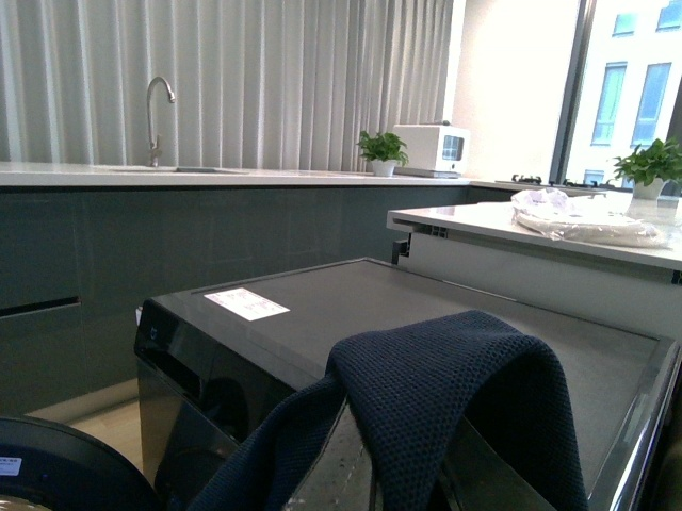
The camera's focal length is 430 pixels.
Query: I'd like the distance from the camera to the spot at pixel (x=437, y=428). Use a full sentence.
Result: Seen from the camera, the spot at pixel (x=437, y=428) lies at a depth of 2.6 in.
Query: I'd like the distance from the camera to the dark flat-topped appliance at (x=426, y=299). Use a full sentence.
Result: Seen from the camera, the dark flat-topped appliance at (x=426, y=299) lies at a depth of 29.8 in.
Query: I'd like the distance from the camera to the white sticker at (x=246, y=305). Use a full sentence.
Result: Seen from the camera, the white sticker at (x=246, y=305) lies at a depth of 25.8 in.
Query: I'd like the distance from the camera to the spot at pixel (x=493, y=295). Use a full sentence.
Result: Seen from the camera, the spot at pixel (x=493, y=295) lies at a depth of 32.1 in.
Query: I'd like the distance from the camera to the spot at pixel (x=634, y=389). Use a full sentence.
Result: Seen from the camera, the spot at pixel (x=634, y=389) lies at a depth of 19.1 in.
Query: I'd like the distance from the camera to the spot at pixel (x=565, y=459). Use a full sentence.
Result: Seen from the camera, the spot at pixel (x=565, y=459) lies at a depth of 3.4 in.
